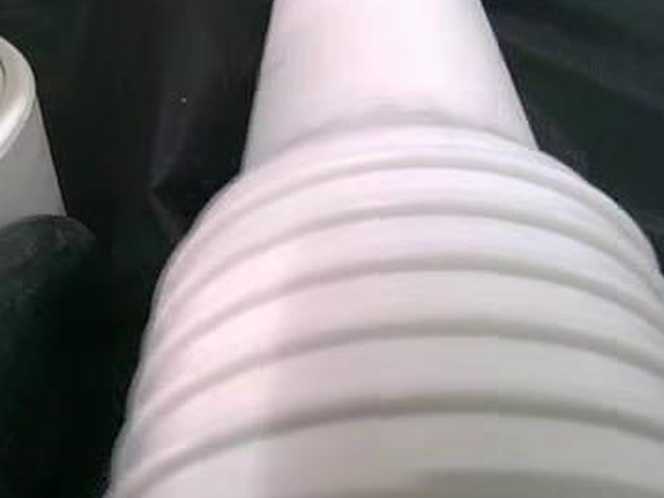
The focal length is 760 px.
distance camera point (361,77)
8.5 cm
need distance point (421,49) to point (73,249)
4.7 cm
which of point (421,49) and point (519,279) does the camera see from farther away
point (421,49)
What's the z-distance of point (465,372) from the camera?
5.7 cm
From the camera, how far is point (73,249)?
7.5 cm
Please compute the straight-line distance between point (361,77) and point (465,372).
4.1 cm
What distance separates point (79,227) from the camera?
7.7 cm
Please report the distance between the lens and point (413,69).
8.7 cm
